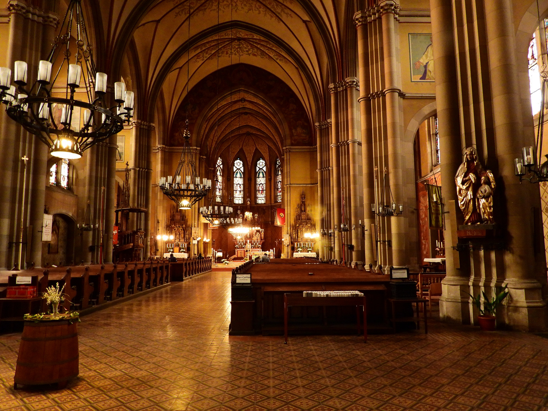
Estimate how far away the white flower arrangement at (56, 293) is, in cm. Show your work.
Edge pixels: (42, 294), (66, 294)
Actual size ~ 26.0 cm
Size in pixels = 66 - 42 = 24 px
Focal length ~ 390 px
Distance = focal length * actual size / size in pixels = 390 * 26.0 / 24 = 422.5 cm
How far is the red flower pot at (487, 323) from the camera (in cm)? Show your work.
Edge pixels: (477, 318), (495, 318)
Actual size ~ 30.7 cm
Size in pixels = 495 - 477 = 18 px
Distance = focal length * actual size / size in pixels = 390 * 30.7 / 18 = 665.2 cm
